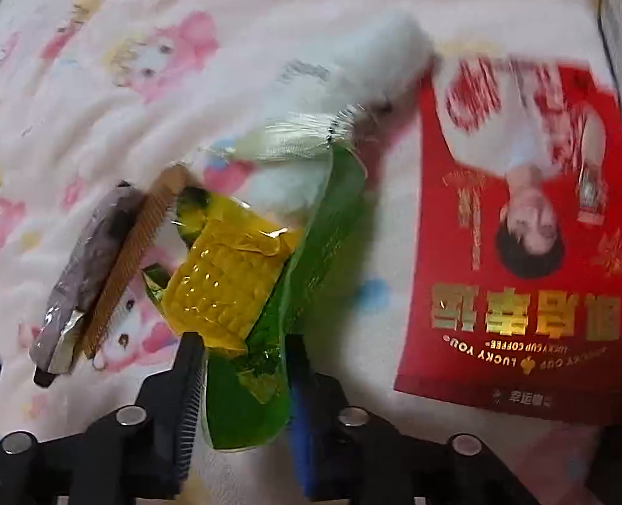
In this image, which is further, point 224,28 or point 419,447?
point 224,28

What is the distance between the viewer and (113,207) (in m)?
0.184

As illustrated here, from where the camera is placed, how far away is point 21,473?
5.0cm

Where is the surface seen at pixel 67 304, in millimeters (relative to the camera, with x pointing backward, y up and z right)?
(-184, -31, -136)

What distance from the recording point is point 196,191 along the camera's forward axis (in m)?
0.178

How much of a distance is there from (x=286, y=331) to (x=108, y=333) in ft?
0.372

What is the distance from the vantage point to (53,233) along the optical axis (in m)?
0.215

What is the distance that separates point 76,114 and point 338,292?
23.3 centimetres

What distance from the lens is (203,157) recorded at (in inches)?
7.32

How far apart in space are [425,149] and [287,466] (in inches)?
4.87

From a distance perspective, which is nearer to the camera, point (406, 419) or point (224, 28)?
point (406, 419)

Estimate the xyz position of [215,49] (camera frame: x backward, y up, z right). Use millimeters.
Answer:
(-208, 126, -55)

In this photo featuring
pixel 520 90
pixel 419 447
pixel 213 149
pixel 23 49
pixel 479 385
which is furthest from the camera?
pixel 23 49

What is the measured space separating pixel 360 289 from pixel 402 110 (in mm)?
74

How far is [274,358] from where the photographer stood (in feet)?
0.414

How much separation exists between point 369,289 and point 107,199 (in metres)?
0.152

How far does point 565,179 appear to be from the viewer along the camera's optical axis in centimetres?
11.6

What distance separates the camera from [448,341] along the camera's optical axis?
0.113 meters

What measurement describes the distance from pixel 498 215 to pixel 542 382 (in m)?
0.057

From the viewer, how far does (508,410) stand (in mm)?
101

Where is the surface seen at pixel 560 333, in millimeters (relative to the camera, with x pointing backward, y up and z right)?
(-101, -25, 80)

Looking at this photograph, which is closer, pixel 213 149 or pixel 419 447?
pixel 419 447

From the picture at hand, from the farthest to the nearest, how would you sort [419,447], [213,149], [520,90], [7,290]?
[7,290] > [213,149] > [520,90] > [419,447]
